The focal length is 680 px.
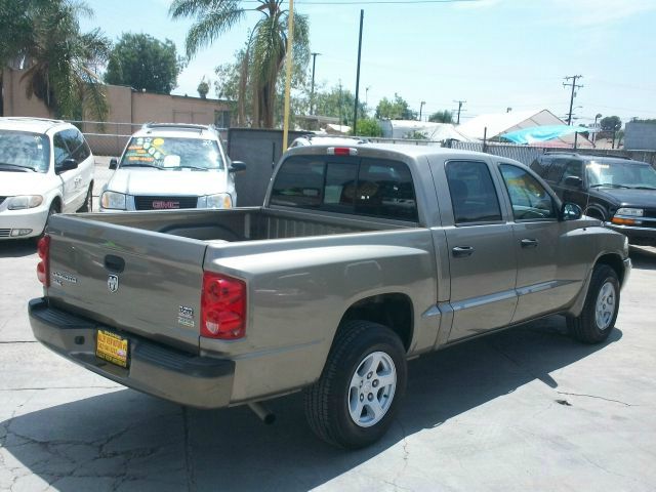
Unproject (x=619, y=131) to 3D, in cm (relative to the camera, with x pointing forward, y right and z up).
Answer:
(5550, 2366, 927)

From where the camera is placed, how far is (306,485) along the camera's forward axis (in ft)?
12.3

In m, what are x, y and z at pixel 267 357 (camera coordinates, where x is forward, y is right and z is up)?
(3.49, -0.31, -0.57)

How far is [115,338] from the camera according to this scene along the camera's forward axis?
3.78 metres

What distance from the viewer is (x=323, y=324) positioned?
3748 millimetres

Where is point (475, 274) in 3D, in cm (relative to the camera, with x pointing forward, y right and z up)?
(489, 105, -20)

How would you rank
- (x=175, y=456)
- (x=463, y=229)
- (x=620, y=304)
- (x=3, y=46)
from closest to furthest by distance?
1. (x=175, y=456)
2. (x=463, y=229)
3. (x=620, y=304)
4. (x=3, y=46)

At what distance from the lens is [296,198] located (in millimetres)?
5566

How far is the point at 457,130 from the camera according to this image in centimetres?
4125

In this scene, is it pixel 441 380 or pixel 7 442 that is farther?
pixel 441 380

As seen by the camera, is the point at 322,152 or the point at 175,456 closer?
the point at 175,456

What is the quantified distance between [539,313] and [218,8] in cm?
1773

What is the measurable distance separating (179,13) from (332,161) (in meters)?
17.9

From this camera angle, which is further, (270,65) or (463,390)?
(270,65)

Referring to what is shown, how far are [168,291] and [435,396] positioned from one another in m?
2.49

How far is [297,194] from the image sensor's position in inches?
219

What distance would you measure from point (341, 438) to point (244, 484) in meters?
0.62

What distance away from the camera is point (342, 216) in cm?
515

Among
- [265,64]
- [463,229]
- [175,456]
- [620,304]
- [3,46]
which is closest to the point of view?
[175,456]

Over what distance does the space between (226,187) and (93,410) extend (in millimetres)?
5752

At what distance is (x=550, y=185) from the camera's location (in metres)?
13.6

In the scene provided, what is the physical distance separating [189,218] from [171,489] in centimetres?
222

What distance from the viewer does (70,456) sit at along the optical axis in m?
3.96
